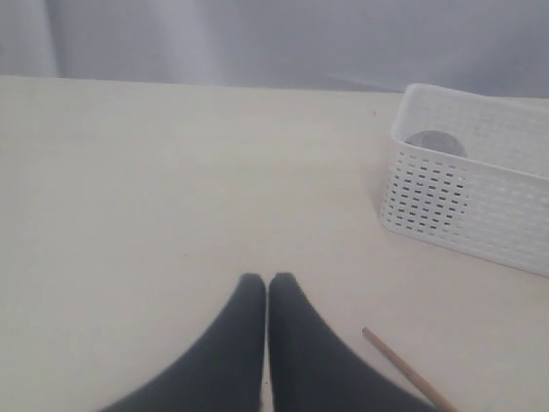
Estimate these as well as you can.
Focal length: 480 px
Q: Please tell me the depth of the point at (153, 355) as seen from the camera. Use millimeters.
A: 277
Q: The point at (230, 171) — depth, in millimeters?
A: 435
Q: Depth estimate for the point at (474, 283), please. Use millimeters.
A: 350
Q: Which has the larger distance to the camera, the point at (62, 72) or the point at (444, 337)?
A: point at (62, 72)
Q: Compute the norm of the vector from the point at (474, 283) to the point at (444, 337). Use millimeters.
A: 61
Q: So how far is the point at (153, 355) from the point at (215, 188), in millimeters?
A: 170
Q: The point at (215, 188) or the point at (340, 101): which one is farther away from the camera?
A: point at (340, 101)
